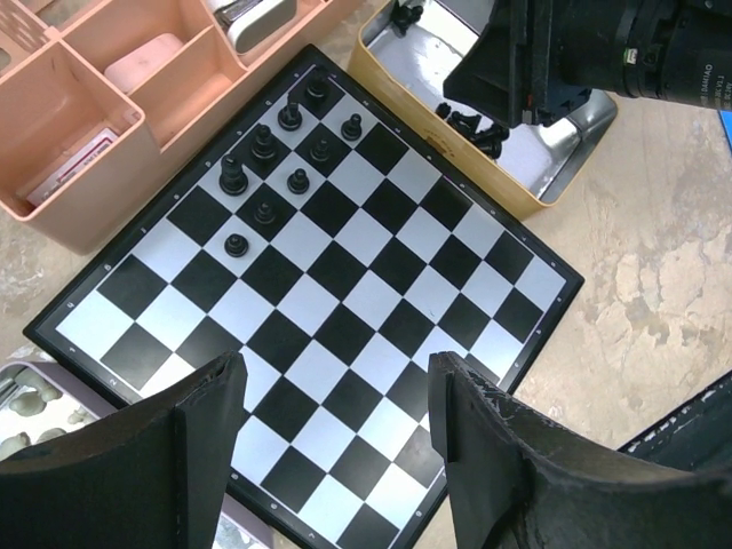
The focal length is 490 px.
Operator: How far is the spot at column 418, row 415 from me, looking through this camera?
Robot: 34.1 cm
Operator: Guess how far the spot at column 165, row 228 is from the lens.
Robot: 32.5 cm
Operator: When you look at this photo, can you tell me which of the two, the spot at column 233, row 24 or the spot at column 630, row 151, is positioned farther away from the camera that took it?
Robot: the spot at column 630, row 151
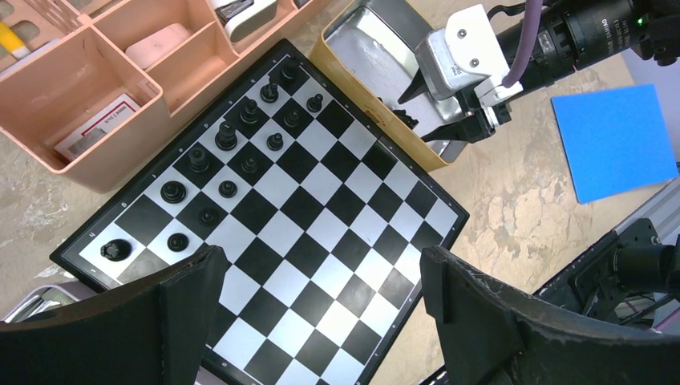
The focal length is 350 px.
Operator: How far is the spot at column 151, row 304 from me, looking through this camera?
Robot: 8.9 cm
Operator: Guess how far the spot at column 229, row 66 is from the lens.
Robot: 29.9 cm
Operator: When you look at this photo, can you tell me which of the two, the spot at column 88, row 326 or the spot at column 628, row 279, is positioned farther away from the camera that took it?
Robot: the spot at column 628, row 279
